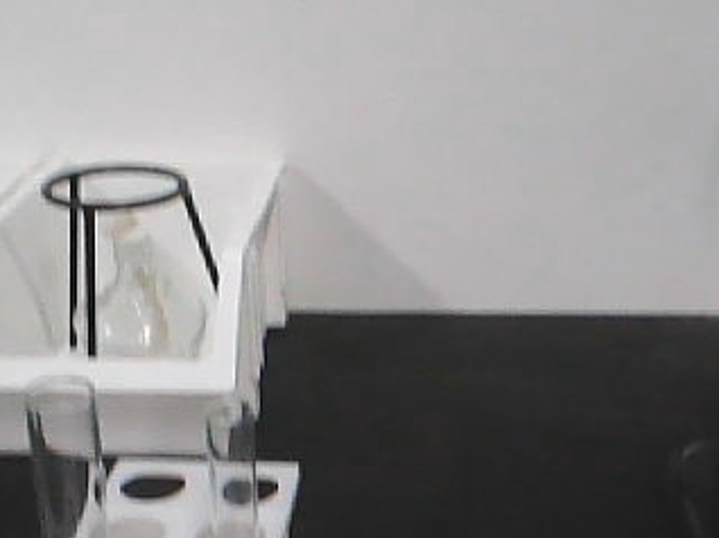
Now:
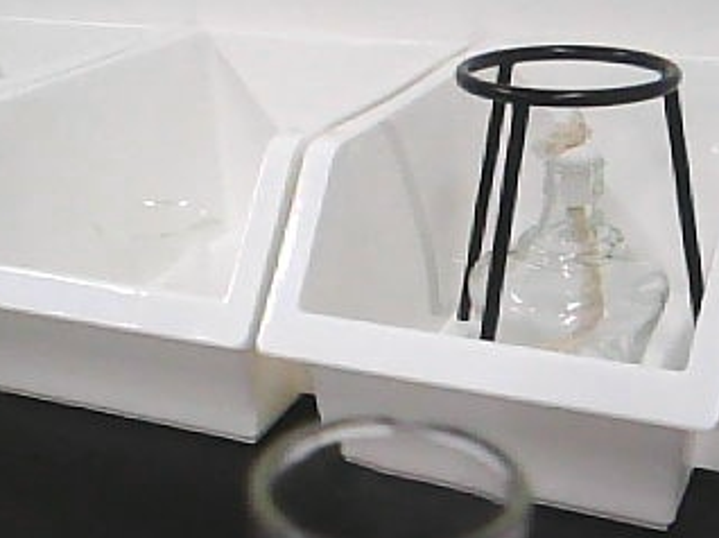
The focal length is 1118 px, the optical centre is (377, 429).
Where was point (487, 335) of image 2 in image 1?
[91, 354]
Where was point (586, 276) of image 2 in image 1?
[152, 310]
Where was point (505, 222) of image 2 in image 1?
[91, 283]
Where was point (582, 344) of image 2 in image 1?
[156, 352]
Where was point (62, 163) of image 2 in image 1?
out of view
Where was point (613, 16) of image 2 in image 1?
[144, 133]
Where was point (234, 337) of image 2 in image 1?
out of view
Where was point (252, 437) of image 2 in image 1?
out of view
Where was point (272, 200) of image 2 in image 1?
out of view
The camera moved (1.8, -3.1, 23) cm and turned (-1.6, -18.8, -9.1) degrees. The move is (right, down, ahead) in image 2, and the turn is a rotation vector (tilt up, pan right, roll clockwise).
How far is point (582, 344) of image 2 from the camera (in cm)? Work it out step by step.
In image 1: (156, 352)
Lens distortion: small
Corrected for the turn = (156, 352) rotated by (1.6, 18.8, 9.1) degrees = (542, 317)
Parallax in x = 542 − 582 = -40 px
Pixels from centre = 542 − 377 = 165 px
Depth = (focal length × move right − pixels from centre × move ahead) / parallax = (1118 × 1.8 − 165 × 23) / (-40) = (2012.4 − 3795) / (-40) = -1782.6 / (-40) = 44.6 cm
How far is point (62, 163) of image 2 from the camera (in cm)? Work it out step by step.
In image 1: out of view, so can't triangulate
Estimated depth ≈ 49.5 cm
